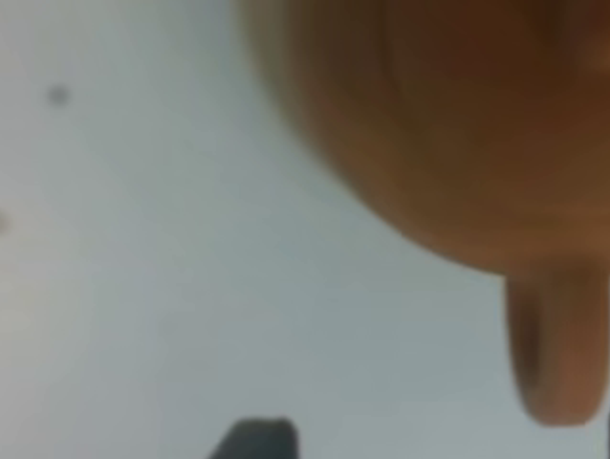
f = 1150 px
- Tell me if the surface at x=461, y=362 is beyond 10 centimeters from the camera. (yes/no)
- Yes.
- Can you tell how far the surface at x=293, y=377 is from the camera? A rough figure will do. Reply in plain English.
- The depth is 24 centimeters.
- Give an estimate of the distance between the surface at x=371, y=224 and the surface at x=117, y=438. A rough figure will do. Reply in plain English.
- The distance is about 7 centimeters.
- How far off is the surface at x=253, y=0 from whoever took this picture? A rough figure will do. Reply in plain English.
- Its depth is about 22 centimeters.
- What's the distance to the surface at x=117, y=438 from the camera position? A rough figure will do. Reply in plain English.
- Roughly 25 centimeters from the viewpoint.
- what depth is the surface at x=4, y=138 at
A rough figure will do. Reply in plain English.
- Approximately 23 centimeters.
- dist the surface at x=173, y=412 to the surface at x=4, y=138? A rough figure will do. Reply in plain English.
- The distance is about 7 centimeters.
